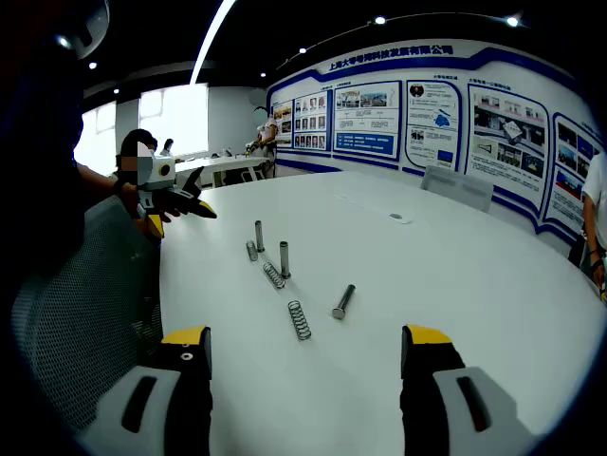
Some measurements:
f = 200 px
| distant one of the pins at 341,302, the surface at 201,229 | The surface at 201,229 |
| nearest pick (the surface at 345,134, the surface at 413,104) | The surface at 413,104 |
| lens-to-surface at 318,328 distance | 214 mm |
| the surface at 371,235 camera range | 434 mm |
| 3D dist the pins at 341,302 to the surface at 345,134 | 2867 mm |
